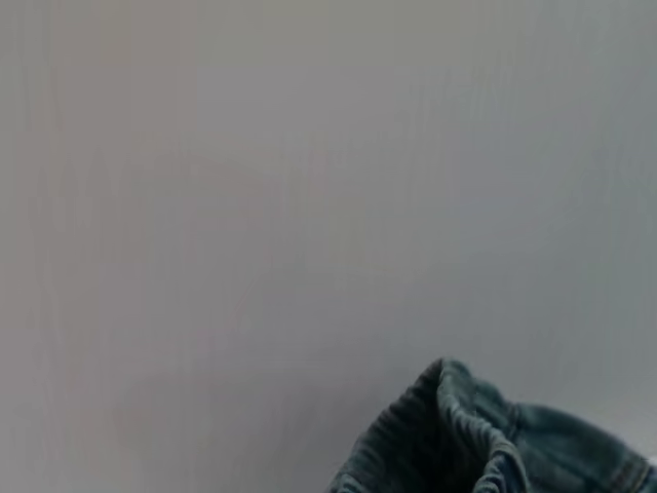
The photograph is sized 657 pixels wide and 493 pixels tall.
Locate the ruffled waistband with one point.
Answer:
(461, 431)

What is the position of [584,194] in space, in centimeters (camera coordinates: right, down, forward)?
(13.4, -2.9, 32.1)

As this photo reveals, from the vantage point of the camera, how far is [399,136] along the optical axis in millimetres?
278

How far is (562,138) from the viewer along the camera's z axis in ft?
0.99

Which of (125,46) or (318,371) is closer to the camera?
(125,46)

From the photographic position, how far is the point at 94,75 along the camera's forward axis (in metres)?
0.23

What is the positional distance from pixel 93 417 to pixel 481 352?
0.21 m

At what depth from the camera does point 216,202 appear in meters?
0.27

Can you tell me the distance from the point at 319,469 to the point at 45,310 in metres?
0.18

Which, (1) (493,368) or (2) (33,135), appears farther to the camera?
(1) (493,368)

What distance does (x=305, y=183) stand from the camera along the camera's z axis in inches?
10.88

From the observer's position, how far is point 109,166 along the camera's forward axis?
251 mm

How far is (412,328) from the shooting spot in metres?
0.33

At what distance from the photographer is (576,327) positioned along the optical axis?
36.5cm

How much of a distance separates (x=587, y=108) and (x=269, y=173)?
6.08 inches

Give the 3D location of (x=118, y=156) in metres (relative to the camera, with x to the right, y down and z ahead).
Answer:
(-0.080, -0.037, 0.250)

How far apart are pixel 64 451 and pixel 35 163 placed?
0.15 meters
